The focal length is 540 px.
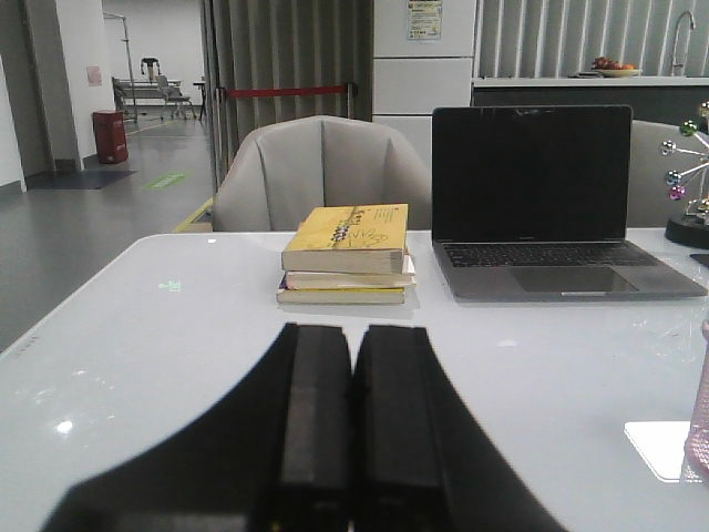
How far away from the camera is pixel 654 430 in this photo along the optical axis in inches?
16.60

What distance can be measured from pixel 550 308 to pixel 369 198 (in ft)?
2.035

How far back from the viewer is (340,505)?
0.070m

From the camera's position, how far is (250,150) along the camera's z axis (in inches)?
44.72

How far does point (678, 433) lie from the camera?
0.419 meters

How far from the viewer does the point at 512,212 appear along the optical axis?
83.1 cm

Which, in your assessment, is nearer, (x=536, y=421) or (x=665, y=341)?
(x=536, y=421)

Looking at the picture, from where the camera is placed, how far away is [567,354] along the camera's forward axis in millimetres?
532

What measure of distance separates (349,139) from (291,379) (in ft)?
3.695

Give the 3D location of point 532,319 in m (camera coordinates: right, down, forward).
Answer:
(0.196, 0.087, 0.603)

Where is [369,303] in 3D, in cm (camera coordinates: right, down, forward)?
(1.7, 7.3, 64.4)

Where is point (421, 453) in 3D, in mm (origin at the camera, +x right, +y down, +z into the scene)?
(9, 30, 76)

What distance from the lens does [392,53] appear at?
3.053 metres

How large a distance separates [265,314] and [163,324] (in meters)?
0.111

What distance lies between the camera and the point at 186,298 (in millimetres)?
667

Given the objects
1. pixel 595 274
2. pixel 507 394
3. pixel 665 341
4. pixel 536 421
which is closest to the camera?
pixel 536 421

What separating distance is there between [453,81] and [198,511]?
3.197 meters

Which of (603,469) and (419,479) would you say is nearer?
(419,479)

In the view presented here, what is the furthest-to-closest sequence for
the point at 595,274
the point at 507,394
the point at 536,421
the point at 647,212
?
the point at 647,212
the point at 595,274
the point at 507,394
the point at 536,421

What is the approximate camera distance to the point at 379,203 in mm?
1193

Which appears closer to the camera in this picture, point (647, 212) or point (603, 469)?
point (603, 469)

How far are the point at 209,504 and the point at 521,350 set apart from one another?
0.517m

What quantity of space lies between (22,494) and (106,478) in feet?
1.249
